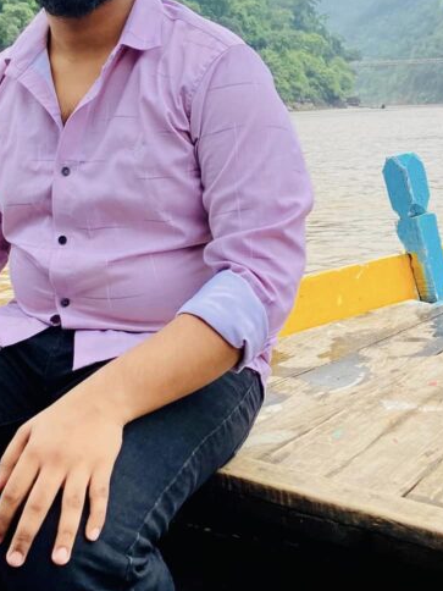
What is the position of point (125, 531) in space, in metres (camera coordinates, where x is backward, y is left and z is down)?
(-1.04, 0.10, 0.25)

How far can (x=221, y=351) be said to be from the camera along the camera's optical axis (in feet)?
3.70

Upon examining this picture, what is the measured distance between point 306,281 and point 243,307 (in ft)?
3.92

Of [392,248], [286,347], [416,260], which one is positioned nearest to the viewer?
[286,347]

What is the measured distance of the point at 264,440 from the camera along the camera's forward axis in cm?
140

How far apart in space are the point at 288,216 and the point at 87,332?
32 cm

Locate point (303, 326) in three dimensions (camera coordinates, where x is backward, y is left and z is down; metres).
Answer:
(-2.29, -0.19, 0.07)

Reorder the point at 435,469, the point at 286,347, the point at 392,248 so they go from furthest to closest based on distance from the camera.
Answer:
the point at 392,248
the point at 286,347
the point at 435,469

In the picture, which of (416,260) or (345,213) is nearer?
(416,260)

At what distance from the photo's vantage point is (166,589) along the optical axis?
1086 mm

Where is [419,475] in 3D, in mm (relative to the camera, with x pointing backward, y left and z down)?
(-1265, -256, 233)

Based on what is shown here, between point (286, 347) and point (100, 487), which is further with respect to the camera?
point (286, 347)

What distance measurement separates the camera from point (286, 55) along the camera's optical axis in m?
64.5

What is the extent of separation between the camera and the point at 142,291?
1274 millimetres

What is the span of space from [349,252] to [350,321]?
5.03 metres

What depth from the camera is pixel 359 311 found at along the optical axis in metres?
2.45

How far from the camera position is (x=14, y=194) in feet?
4.40

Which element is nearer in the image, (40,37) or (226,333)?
(226,333)

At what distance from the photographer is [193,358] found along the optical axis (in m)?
1.11

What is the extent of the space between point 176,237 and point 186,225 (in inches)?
0.8

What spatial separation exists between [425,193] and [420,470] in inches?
58.1

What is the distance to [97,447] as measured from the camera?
1029mm

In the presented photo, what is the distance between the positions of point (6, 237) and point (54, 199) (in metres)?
0.16
